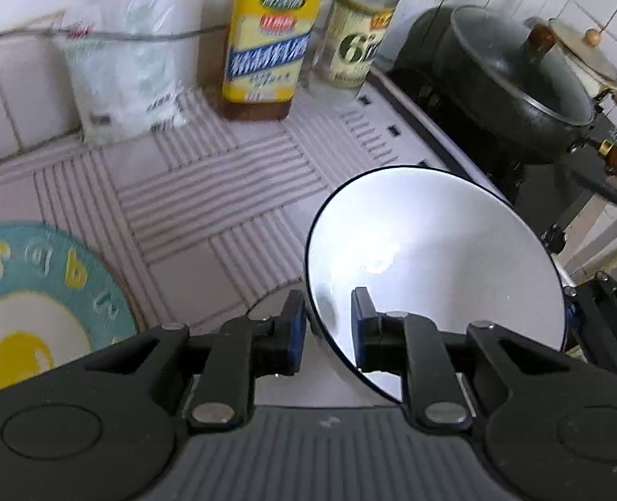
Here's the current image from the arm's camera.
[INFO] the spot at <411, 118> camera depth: 478 millimeters
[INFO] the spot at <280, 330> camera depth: 103 millimeters
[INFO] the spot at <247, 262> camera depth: 328 millimeters
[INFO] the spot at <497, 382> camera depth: 71 millimeters
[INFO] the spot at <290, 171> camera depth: 387 millimeters
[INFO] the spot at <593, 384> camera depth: 61 millimeters
